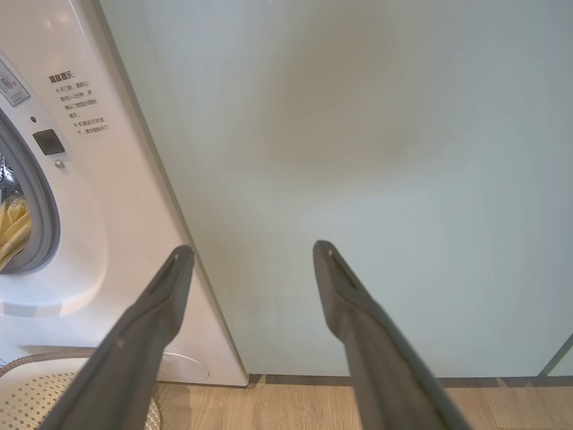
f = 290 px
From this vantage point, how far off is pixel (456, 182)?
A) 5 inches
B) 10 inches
B
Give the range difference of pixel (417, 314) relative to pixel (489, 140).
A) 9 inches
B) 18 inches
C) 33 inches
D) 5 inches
D
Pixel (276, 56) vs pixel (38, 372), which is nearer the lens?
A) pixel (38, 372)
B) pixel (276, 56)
B
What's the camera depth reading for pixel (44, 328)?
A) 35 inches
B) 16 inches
B
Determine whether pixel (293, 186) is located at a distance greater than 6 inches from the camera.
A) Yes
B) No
A
